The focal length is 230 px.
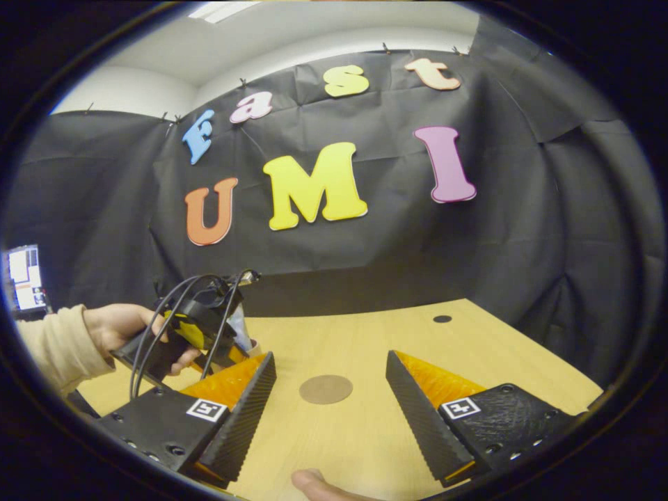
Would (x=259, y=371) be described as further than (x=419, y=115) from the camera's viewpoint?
No

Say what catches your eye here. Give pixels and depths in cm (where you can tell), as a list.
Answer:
- coaster [325, 388]: 32.5 cm
- beige sleeve [60, 342]

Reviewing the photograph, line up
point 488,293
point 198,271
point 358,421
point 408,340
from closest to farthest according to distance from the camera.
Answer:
1. point 358,421
2. point 408,340
3. point 488,293
4. point 198,271

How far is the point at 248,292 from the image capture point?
785 mm

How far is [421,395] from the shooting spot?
0.08m

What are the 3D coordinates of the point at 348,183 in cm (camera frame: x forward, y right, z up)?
(73.1, 5.1, 25.9)

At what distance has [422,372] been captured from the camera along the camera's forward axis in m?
0.10

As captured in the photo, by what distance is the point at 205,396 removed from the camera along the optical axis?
0.242 feet

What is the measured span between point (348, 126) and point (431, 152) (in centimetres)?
33.6

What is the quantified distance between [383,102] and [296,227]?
0.68m

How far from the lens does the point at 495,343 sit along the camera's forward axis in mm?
345

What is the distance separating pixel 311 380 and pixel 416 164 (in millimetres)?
733

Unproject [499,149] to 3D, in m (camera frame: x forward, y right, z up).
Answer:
(0.550, 0.588, 0.417)

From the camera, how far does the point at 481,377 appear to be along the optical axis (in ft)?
0.84

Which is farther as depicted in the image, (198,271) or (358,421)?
(198,271)

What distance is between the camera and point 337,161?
0.74 meters

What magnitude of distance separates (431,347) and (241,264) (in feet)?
2.32

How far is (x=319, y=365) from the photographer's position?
409 millimetres
